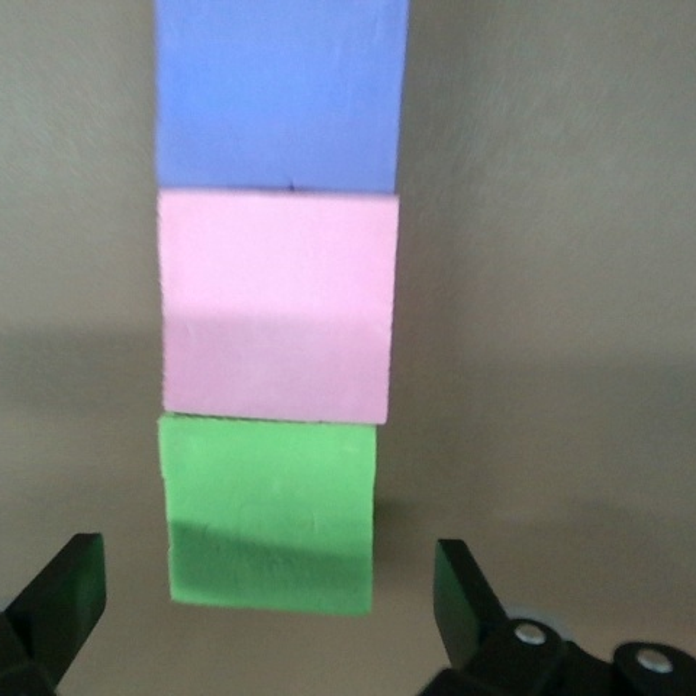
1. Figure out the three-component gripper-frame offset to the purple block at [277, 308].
right 0.3 centimeters, up 7.6 centimeters and back 1.5 centimeters
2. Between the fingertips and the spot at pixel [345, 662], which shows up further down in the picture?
the spot at pixel [345, 662]
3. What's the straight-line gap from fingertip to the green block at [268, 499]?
about 2.5 centimeters
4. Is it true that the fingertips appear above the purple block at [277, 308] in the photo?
no
